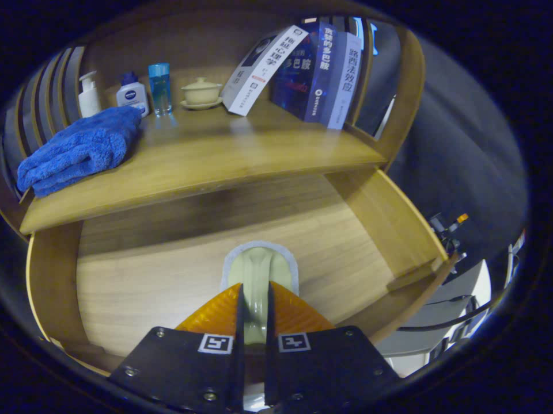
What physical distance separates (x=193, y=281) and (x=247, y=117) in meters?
0.30

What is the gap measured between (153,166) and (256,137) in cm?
13.5

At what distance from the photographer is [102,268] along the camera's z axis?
16.6cm

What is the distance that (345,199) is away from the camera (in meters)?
0.33

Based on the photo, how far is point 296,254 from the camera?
0.802 ft

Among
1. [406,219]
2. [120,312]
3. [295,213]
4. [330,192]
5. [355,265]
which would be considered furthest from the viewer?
[330,192]

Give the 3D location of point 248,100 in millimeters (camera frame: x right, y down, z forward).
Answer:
(-41, -204, 264)

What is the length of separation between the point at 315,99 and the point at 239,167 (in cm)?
21.7

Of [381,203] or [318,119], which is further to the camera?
[318,119]

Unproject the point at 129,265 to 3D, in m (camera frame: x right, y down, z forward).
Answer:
(-0.196, 0.089, 0.185)

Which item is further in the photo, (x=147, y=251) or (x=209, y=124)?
(x=209, y=124)

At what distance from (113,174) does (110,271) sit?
6.10 inches

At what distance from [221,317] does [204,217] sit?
0.20 m

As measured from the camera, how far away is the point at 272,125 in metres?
0.27

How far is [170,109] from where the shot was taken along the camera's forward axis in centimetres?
28.9

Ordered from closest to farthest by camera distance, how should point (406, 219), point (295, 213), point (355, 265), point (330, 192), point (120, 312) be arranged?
point (120, 312), point (406, 219), point (355, 265), point (295, 213), point (330, 192)

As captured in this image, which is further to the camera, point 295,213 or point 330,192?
point 330,192

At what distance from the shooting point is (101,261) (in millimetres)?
172

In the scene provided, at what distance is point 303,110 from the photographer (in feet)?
0.95

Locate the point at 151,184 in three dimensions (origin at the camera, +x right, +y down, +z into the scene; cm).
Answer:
(-11.5, -2.6, 14.6)

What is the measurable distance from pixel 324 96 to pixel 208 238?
322 mm

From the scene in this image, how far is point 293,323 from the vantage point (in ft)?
0.26

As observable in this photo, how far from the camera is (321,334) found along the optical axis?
2.51 inches
